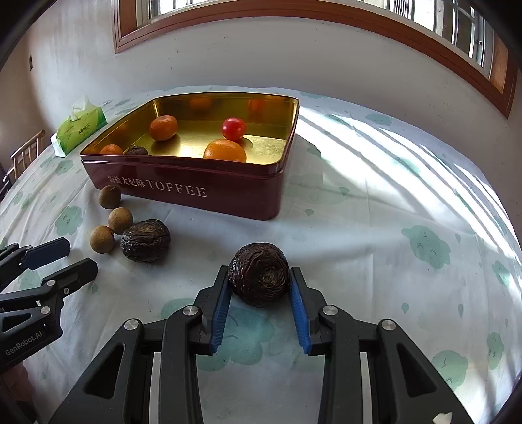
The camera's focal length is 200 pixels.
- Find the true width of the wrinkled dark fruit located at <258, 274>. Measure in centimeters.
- 3.4 centimeters
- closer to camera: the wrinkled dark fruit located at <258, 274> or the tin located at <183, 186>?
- the wrinkled dark fruit
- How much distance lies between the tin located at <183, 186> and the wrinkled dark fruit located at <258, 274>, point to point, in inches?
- 3.7 inches
